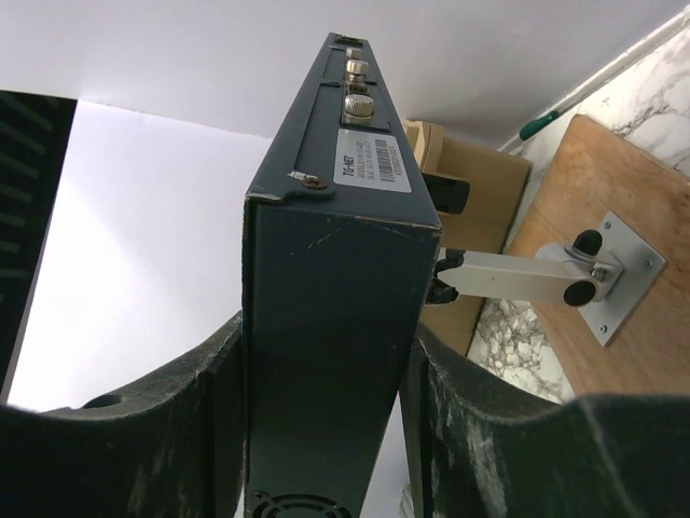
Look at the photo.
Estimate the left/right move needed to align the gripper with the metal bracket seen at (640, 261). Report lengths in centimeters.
27.0 cm right
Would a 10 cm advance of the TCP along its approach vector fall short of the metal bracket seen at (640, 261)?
yes
